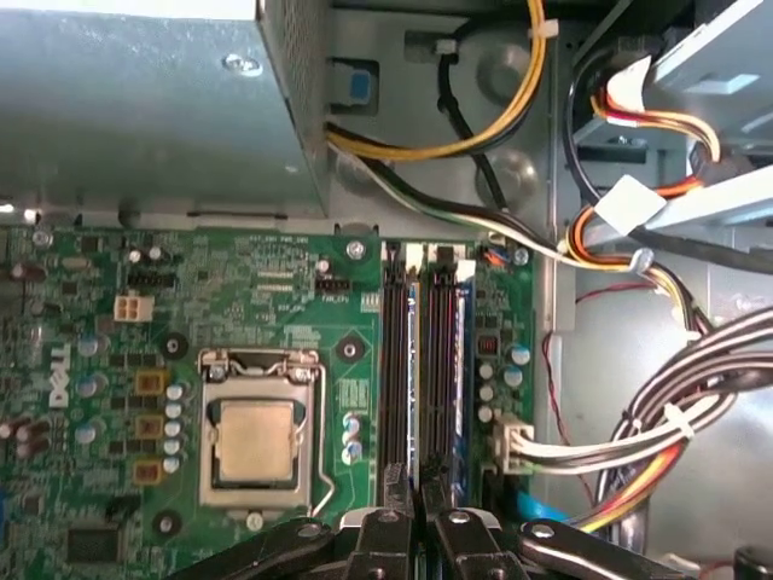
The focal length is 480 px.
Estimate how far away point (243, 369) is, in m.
0.201
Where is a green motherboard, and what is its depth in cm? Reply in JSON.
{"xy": [189, 373], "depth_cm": 20.2}
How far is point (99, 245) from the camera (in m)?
0.203
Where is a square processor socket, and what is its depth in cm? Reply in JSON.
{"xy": [256, 429], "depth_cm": 19.9}
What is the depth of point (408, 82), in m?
0.224
